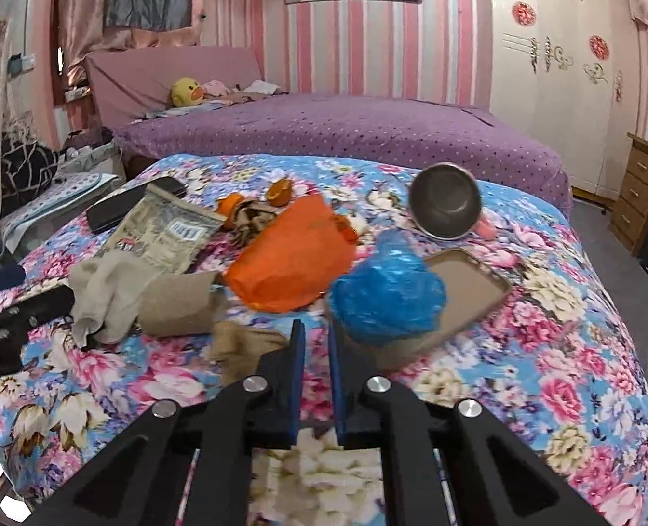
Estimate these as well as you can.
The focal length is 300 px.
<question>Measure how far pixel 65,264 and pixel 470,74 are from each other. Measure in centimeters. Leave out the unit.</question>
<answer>304.9</answer>
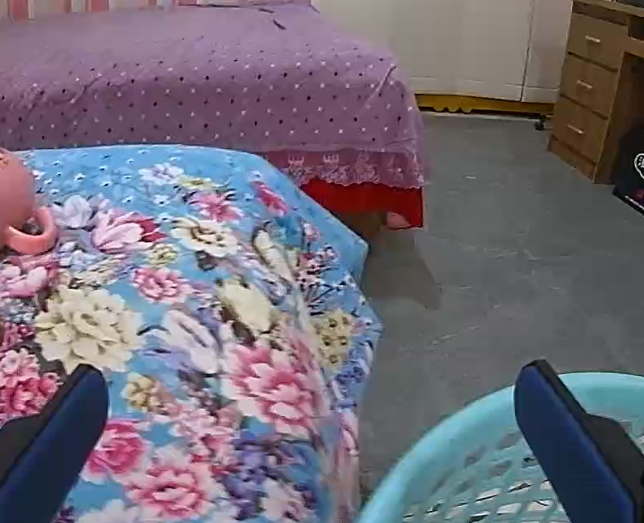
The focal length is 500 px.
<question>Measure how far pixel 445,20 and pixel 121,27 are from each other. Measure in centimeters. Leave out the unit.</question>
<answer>159.2</answer>
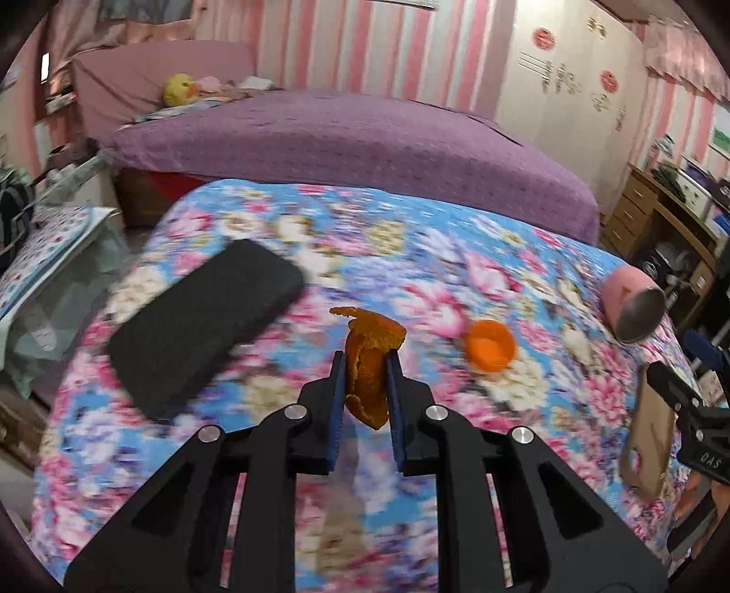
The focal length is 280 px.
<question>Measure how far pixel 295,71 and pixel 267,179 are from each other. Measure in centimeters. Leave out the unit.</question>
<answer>213.3</answer>
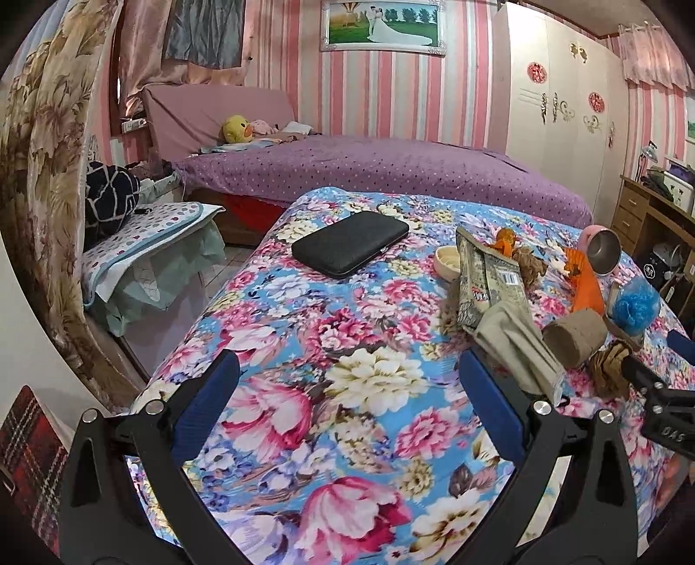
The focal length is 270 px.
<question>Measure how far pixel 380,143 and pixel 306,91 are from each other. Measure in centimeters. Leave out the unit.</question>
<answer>157.3</answer>
